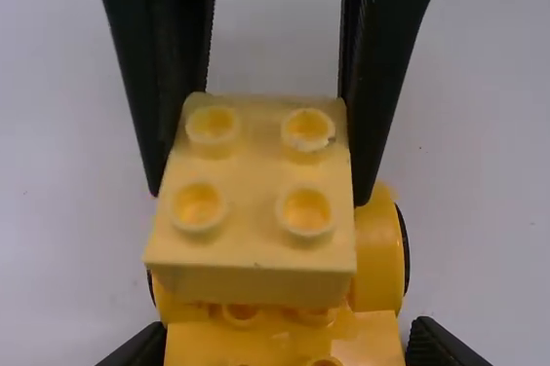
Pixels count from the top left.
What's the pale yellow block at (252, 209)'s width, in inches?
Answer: 1.3 inches.
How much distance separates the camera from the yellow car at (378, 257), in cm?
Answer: 8.3 centimeters.
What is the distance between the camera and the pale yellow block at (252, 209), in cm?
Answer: 6.4 centimeters.
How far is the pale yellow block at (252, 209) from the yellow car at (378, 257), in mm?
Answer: 34 millimeters.
